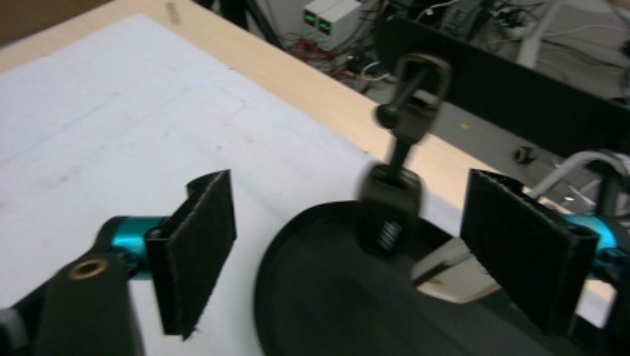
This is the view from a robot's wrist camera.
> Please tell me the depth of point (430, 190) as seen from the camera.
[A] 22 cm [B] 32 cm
[B]
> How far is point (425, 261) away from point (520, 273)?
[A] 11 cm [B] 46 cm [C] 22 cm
[A]
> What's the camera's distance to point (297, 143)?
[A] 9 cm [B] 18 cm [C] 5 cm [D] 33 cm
[D]
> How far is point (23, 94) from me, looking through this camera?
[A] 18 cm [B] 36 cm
[B]
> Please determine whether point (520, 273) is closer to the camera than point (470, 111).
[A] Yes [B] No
[A]
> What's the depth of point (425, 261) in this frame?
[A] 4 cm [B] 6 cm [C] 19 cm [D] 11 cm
[C]
